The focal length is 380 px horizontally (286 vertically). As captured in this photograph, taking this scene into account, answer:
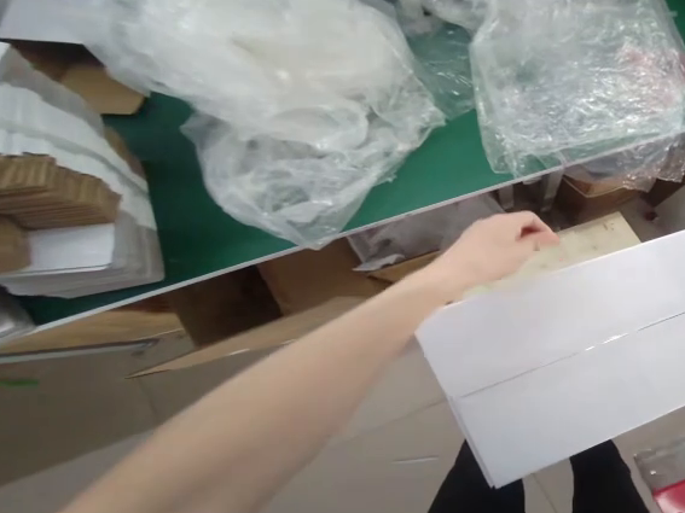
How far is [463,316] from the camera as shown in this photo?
0.46m

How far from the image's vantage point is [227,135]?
646 millimetres

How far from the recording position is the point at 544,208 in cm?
109.9

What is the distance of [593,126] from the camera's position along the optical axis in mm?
465

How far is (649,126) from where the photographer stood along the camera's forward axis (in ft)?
1.41

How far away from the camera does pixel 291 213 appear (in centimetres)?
63.4

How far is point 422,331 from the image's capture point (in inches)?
18.91

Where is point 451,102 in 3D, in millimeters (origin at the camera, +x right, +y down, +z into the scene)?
(143, -325, 616)

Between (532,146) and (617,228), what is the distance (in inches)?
19.15

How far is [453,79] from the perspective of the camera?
0.63 m

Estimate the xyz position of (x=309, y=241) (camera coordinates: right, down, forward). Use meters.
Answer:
(-0.041, -0.027, 0.639)

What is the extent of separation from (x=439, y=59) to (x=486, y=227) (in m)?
0.50

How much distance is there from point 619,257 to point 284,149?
52.2 cm

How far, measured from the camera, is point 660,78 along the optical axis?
41.6cm

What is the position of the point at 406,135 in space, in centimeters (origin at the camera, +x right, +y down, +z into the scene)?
(7.5, -23.2, 59.6)
